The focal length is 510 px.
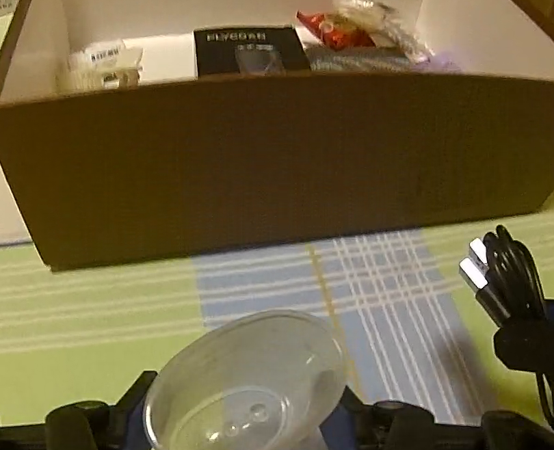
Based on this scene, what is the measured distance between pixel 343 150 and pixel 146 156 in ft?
0.315

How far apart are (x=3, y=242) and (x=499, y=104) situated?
29.7cm

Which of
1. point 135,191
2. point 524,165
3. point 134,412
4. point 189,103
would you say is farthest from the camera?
point 524,165

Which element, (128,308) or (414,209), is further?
(414,209)

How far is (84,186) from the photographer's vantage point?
0.752 feet

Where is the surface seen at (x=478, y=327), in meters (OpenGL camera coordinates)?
(0.119, -0.058, -0.278)

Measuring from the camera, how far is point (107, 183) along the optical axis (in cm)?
23.2

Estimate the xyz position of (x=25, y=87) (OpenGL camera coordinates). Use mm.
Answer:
(-137, 78, -252)

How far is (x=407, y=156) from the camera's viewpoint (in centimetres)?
26.5

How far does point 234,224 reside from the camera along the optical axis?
10.93 inches

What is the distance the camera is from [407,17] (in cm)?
46.9

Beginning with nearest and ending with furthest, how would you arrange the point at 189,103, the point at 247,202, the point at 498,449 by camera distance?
the point at 498,449, the point at 189,103, the point at 247,202

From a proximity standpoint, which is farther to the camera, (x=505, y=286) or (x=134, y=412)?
(x=505, y=286)

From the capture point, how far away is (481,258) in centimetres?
18.2

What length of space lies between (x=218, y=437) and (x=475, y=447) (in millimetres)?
65

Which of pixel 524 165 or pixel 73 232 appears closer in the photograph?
pixel 73 232

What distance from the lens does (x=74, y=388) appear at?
233mm

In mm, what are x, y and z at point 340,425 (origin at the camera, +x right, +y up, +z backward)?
(16, -48, -117)

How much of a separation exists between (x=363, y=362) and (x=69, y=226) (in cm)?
16.9

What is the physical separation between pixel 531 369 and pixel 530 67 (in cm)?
25.2

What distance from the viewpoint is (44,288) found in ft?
0.882

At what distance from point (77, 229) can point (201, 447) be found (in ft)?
0.540

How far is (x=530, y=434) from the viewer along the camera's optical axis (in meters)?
0.083
